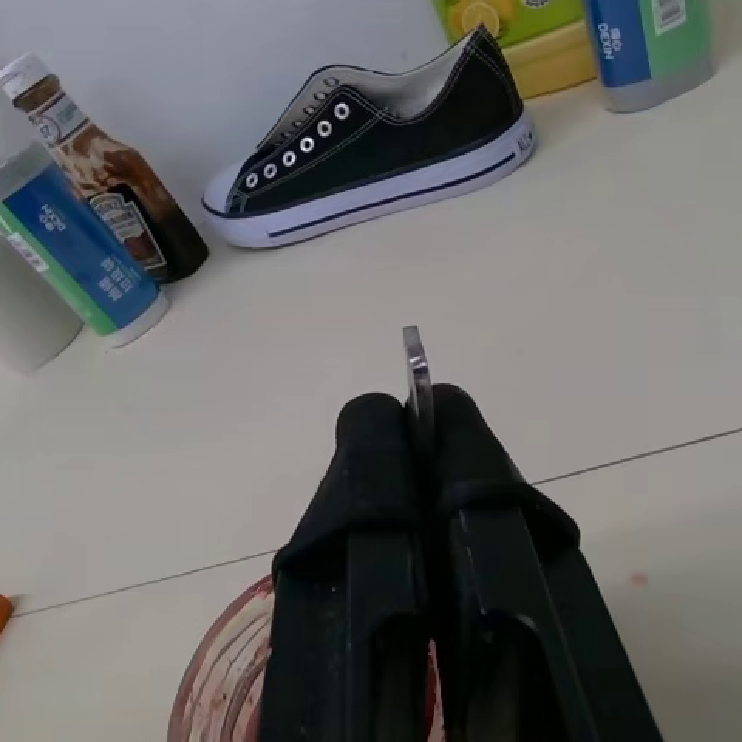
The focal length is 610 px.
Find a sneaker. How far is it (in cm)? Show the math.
Location: (370, 146)
Edges: (339, 66), (382, 213)
Span in the image = sqrt((382 - 339)^2 + (213 - 66)^2) = 153 px
Real span: about 10.0 cm
Depth = focal length * real span / span in the image = 610 * 10.0 / 153 = 39.9 cm
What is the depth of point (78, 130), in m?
0.449
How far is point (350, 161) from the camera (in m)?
0.405
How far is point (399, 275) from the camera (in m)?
0.347
